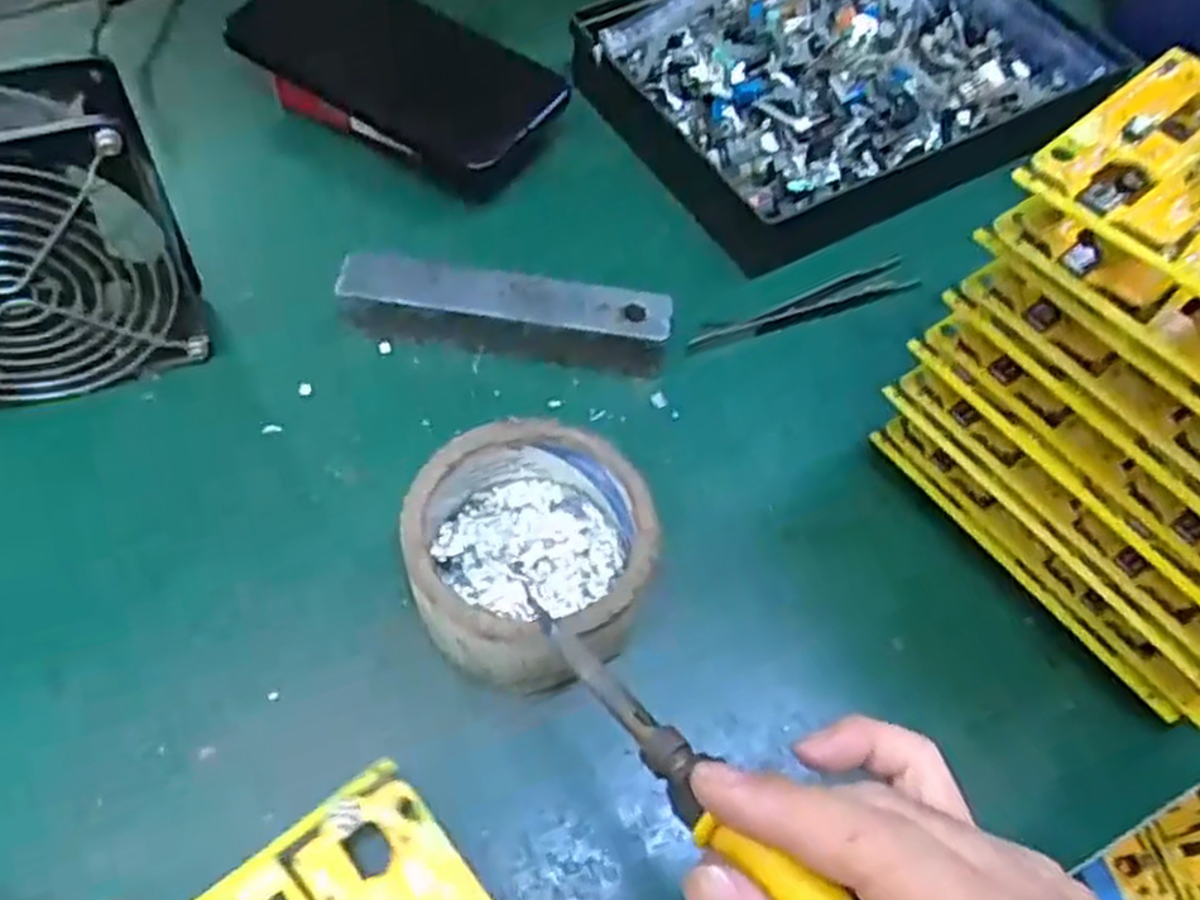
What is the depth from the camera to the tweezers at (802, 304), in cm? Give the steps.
Edge pixels: (686, 346), (893, 276)
Physical size across the view ≈ 9.7 cm
Size in the image = √((893 − 686)² + (346 − 276)²) = 219 px
Focal length ≈ 950 px
Depth = focal length × physical size ÷ size in the image = 950 × 9.7 ÷ 219 = 42.1 cm
